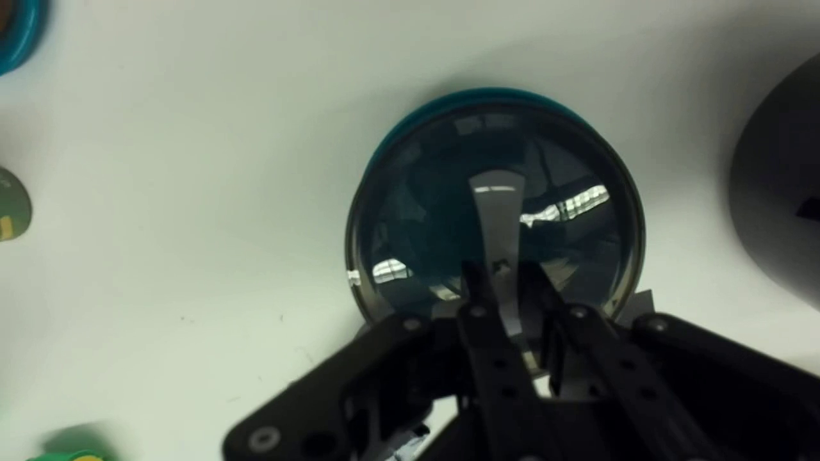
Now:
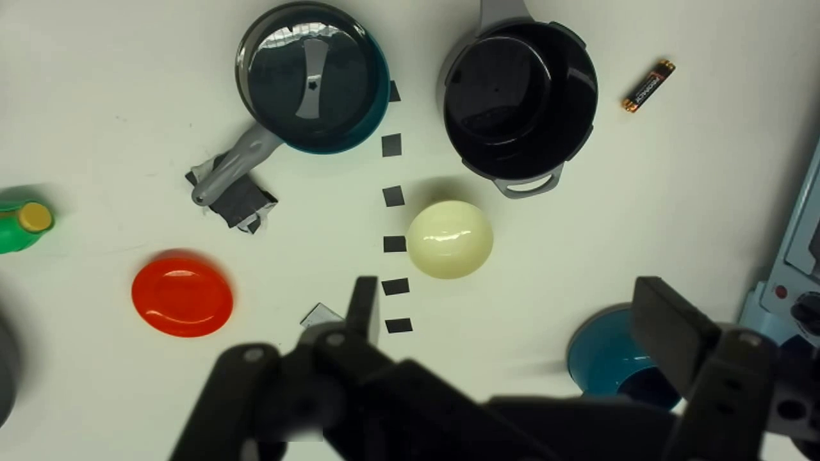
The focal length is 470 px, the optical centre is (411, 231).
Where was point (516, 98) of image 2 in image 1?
out of view
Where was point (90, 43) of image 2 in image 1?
[138, 221]
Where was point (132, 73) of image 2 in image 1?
[194, 254]
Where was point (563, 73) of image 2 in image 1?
out of view
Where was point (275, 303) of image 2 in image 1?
out of view
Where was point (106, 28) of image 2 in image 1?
[155, 195]
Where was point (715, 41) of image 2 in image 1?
out of view
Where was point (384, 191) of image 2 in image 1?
hidden
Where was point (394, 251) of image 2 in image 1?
out of view
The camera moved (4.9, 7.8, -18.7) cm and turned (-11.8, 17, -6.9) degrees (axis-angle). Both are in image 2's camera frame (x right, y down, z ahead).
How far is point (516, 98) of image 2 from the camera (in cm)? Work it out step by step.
Match in image 1: out of view, so can't triangulate
Estimated depth ≈ 41.4 cm
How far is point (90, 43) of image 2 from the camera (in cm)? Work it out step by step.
Match in image 1: (138, 221)
Lens distortion: small
Without the rotation = (138, 221) rotated by (11.8, -17, 6.9) degrees = (-102, 51)
Parallax in x = -102 - 90 = -192 px
Pixels from centre = -102 - 411 = -513 px
Depth = (focal length × move right - pixels from centre × move ahead) / parallax = (470 × 4.9 - (-513) × (-18.7)) / (-192) = (2303 - 9593.1) / (-192) = -7290.1 / (-192) = 38.0 cm
